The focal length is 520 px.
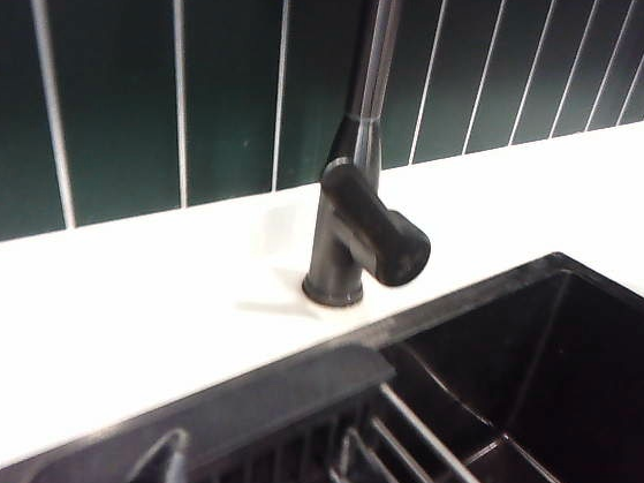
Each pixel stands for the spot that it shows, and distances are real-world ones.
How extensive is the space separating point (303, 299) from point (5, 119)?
0.744ft

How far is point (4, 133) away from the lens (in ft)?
0.99

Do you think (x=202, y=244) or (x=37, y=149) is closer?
(x=37, y=149)

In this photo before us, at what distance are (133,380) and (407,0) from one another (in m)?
0.35

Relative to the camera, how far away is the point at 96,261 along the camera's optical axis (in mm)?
355

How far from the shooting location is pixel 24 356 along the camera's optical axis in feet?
1.05

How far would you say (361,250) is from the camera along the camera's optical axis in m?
0.34

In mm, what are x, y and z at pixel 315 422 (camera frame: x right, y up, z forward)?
(-4, -107, 310)

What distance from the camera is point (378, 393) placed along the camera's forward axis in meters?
0.34

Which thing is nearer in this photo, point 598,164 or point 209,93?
point 209,93

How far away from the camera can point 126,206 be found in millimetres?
361

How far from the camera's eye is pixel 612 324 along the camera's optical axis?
0.46 metres

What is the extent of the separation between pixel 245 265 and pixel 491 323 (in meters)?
0.21

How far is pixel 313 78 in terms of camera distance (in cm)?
40.0

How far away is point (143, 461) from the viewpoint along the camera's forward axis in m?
0.25

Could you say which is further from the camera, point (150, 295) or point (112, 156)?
point (150, 295)

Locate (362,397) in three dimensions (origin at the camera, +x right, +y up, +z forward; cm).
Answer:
(2.5, -9.7, 32.7)

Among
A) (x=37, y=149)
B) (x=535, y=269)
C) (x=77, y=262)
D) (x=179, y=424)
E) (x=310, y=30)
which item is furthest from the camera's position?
(x=535, y=269)

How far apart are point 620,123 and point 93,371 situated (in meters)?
0.72

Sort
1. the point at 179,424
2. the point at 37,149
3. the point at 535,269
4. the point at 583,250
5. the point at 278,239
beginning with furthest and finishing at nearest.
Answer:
the point at 583,250 → the point at 535,269 → the point at 278,239 → the point at 37,149 → the point at 179,424

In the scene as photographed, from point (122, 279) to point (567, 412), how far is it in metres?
0.42

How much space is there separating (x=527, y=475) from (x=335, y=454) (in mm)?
276

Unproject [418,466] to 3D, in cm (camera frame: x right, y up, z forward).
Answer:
(6.0, -14.0, 32.7)
